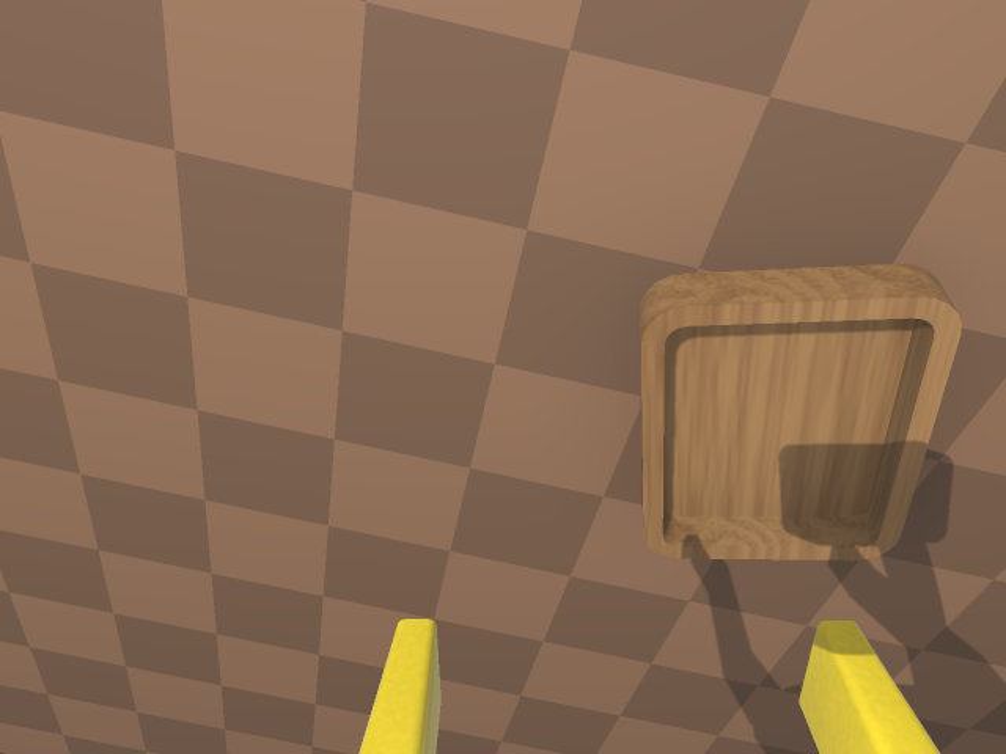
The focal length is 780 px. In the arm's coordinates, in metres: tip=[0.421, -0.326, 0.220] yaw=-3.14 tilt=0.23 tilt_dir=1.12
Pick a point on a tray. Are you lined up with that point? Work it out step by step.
Tray: pixel (789, 409)
Where the gripper would land: (616, 139)
Offset right in the picture ≈ 0.068 m
Offset up in the picture ≈ -0.093 m
Picture right, in the arm's axes = (cos(yaw), sin(yaw)) = (cos(-3.14), sin(-3.14)) = (-1.000, -0.002)
Picture up, in the arm's axes = (-sin(yaw), cos(yaw)) = (0.002, -1.000)
Move = offset right × picture right + offset up × picture up = 0.068 × (-1.000, -0.002) + (-0.093) × (0.002, -1.000) = (-0.068, 0.093) m
Target = tip + move = (0.421, -0.326) + (-0.068, 0.093) = (0.353, -0.233) m
Distance to move = √((-0.068)² + 0.093²) = 0.115 m
Lined up (within 0.02 m)? 0.115 ≥ 0.02, so no
